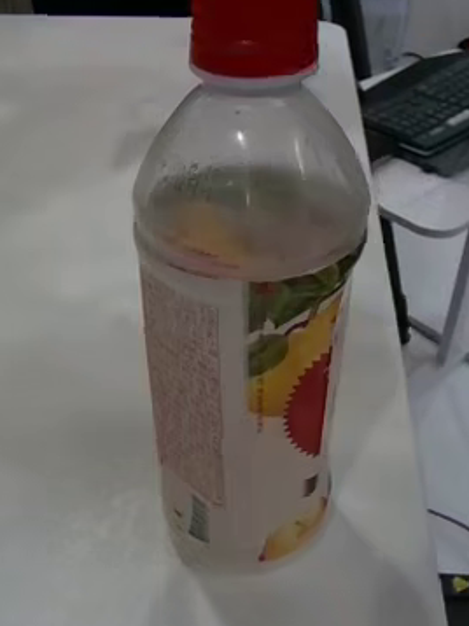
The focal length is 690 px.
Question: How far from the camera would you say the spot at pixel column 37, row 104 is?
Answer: It's roughly 24.8 in from the lens.

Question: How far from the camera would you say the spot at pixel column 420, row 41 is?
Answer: It's roughly 101.2 in from the lens.

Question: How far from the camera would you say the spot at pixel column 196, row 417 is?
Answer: It's roughly 8.4 in from the lens.

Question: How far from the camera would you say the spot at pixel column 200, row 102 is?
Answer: It's roughly 6.8 in from the lens.

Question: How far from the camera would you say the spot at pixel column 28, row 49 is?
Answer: It's roughly 29.5 in from the lens.

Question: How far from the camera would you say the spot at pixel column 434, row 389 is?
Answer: It's roughly 58.3 in from the lens.

